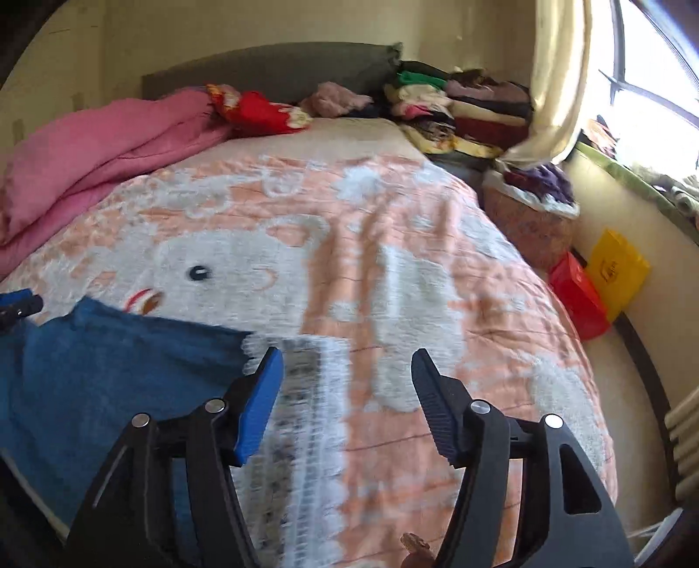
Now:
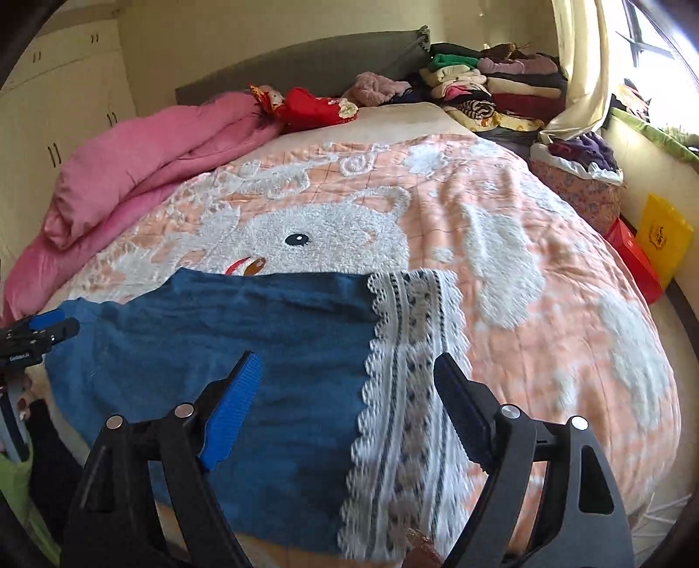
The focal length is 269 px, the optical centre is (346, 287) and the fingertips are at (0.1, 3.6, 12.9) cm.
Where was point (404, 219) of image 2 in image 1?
[312, 259]
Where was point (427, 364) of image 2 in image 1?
[291, 456]
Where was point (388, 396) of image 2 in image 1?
[251, 480]
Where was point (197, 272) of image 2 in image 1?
[97, 303]
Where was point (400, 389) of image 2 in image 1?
[266, 476]
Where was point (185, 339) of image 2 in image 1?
[79, 377]
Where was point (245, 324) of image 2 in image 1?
[129, 370]
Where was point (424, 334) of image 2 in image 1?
[293, 418]
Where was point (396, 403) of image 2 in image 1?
[259, 490]
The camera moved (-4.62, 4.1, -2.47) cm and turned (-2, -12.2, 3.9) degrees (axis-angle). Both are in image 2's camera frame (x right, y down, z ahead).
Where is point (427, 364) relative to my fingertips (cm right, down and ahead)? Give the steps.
Match in image 1: (291, 456)
Lens distortion: too large to triangulate
Estimated depth ≈ 15.2 cm
Right of the camera ≈ 4.9 cm
Down from the camera ≈ 4.6 cm
From the fingertips = (right, down, depth) − fingertips = (4.9, 4.6, 15.2) − (0.1, 3.6, 12.9) = (4.8, 1.0, 2.3) cm
Between the fingers? no
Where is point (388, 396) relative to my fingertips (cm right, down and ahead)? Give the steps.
Match in image 1: (251, 480)
Lens distortion: too large to triangulate
Estimated depth ≈ 15.0 cm
Right of the camera ≈ 2.5 cm
Down from the camera ≈ 6.5 cm
From the fingertips = (right, down, depth) − fingertips = (2.5, 6.5, 15.0) − (0.1, 3.6, 12.9) = (2.4, 2.9, 2.1) cm
Between the fingers? no
